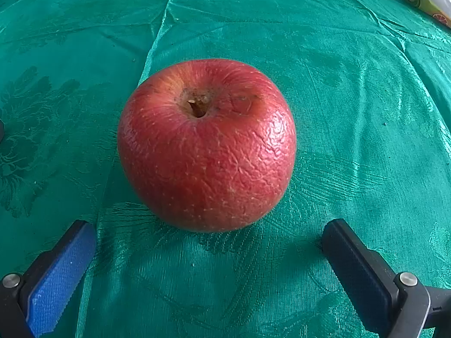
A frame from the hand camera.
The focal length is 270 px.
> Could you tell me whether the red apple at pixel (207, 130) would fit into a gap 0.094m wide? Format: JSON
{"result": true}
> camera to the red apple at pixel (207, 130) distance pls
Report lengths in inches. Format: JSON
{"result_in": 3.1}
